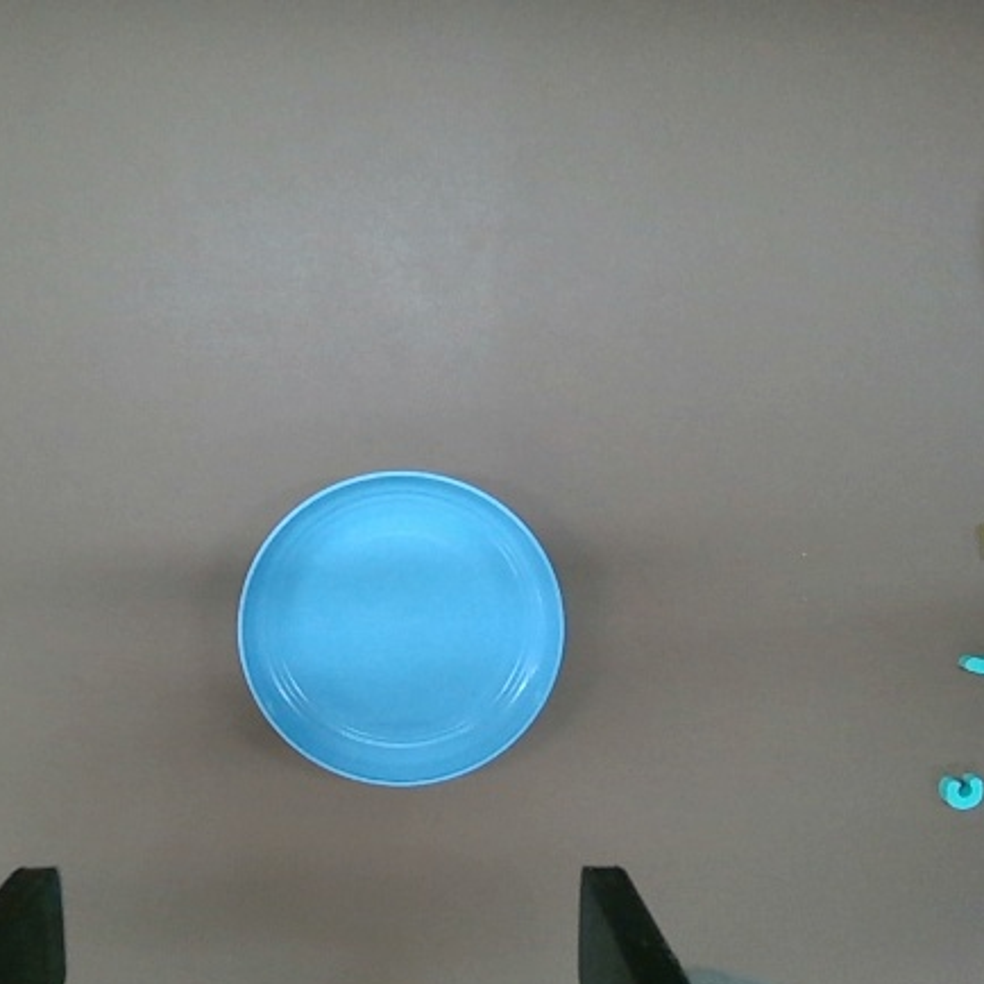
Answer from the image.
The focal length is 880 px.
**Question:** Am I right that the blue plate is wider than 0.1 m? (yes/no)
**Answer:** yes

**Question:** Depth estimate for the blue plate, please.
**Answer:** 0.548 m

